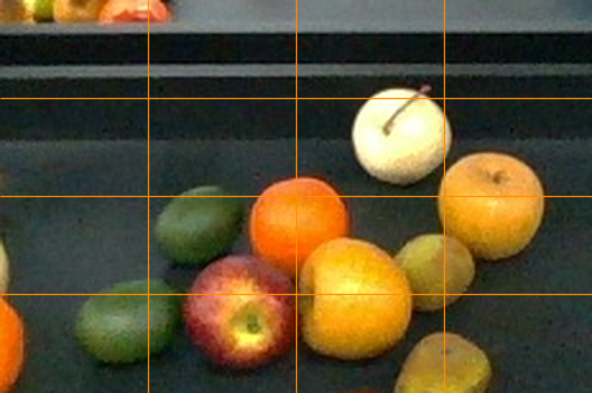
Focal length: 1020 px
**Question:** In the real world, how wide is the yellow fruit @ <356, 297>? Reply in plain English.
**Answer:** Maybe 8.3 cm.

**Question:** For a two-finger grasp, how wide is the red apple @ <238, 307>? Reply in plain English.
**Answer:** About 7.7 cm across.

